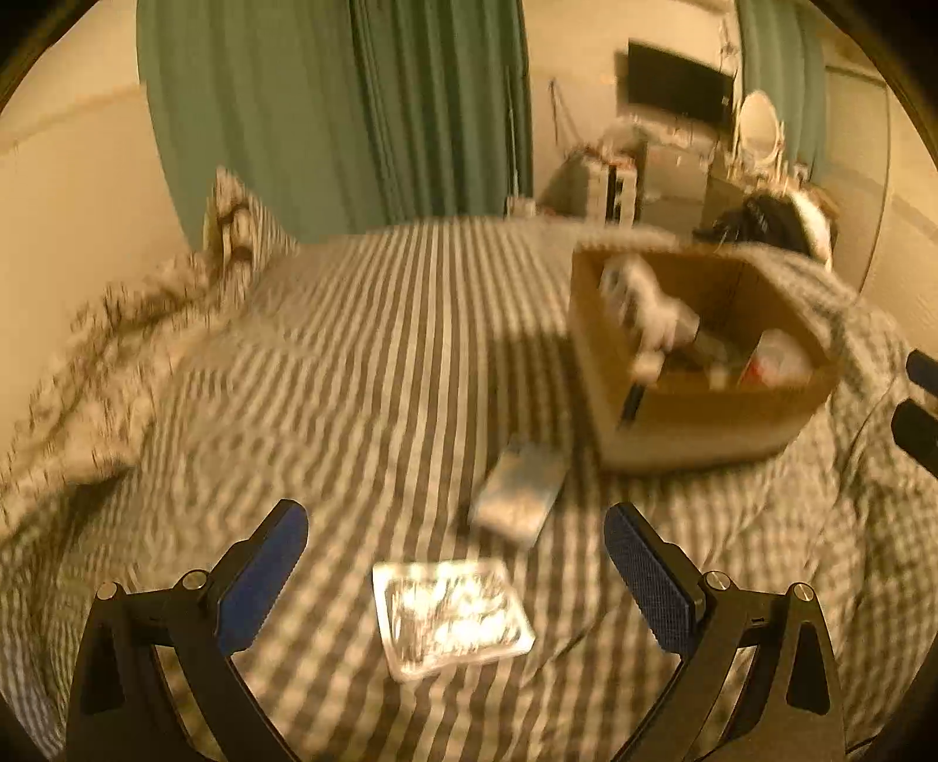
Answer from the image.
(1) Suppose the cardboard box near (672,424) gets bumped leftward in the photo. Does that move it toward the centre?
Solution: yes
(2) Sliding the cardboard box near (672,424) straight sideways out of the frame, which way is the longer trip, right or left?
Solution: left
